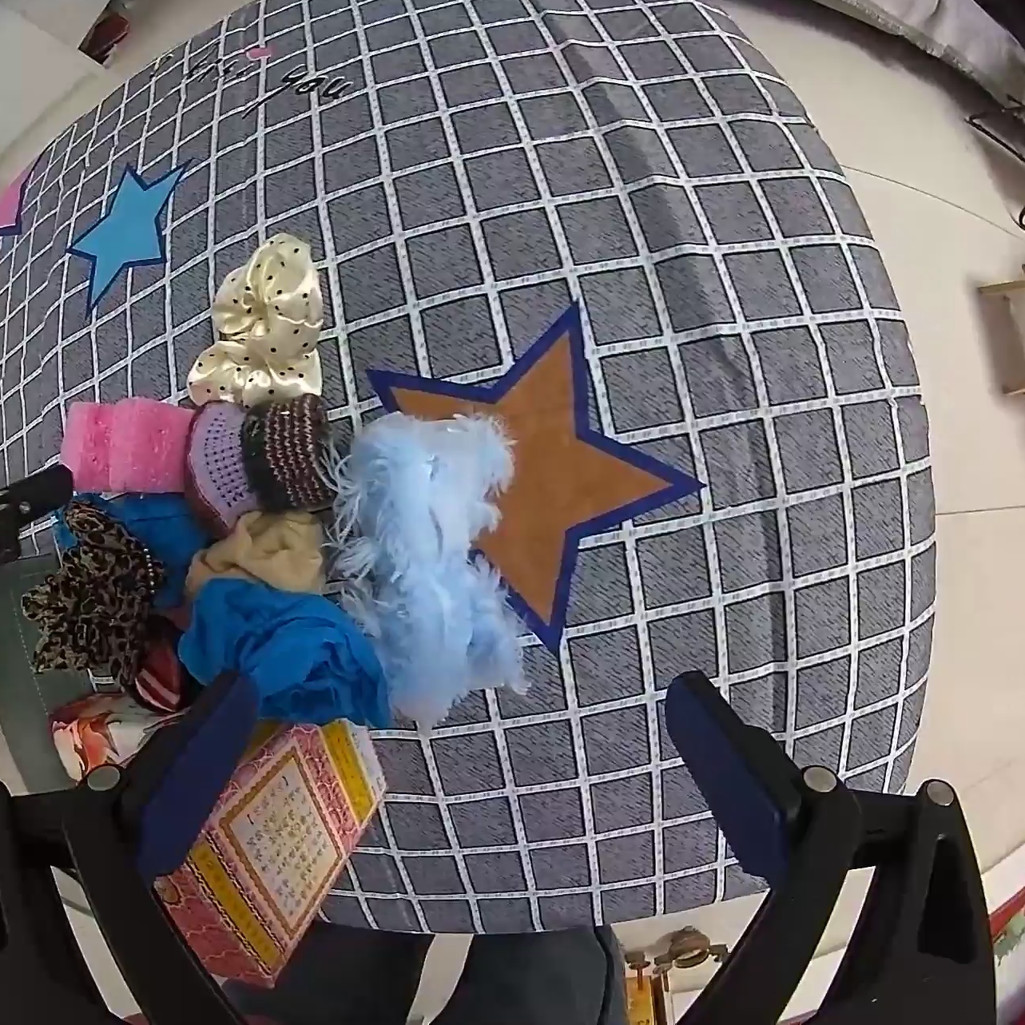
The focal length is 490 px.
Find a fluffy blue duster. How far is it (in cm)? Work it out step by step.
Pixel: (418, 486)
Endpoints: (419, 420), (435, 722)
Apparent size = √((435 − 419)² + (722 − 420)²) = 302 px
True size ≈ 13.9 cm
Depth = focal length × true size / apparent size = 490 × 13.9 / 302 = 22.6 cm
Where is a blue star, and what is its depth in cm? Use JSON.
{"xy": [125, 240], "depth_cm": 30.4}
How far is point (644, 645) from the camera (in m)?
0.230
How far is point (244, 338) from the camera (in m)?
0.225
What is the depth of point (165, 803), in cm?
6.1
